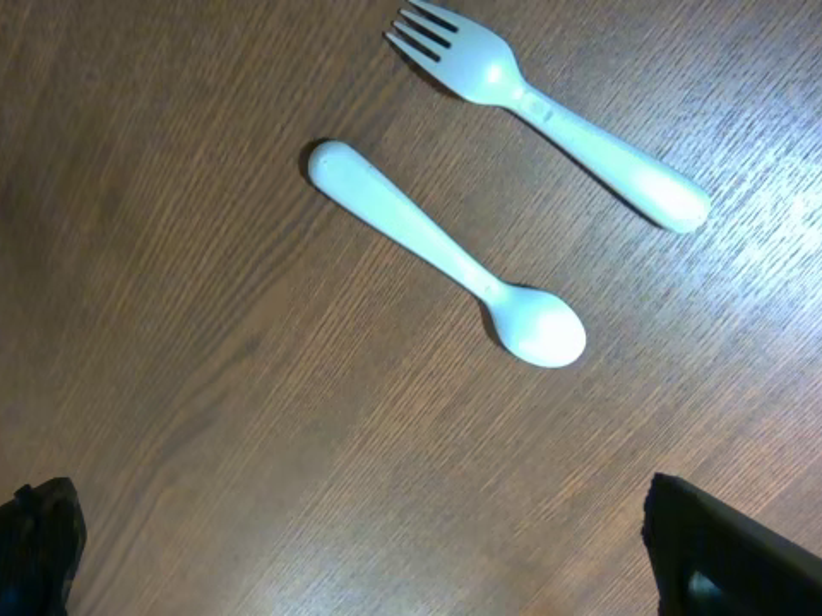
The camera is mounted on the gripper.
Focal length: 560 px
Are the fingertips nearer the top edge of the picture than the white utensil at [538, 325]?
no
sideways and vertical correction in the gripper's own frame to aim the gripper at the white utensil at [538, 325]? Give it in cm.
right by 8.7 cm, down by 4.5 cm
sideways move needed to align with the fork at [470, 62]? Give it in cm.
right by 4.6 cm
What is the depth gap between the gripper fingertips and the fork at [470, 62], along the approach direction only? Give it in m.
0.166 m
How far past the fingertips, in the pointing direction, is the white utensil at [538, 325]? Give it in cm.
16.0 cm
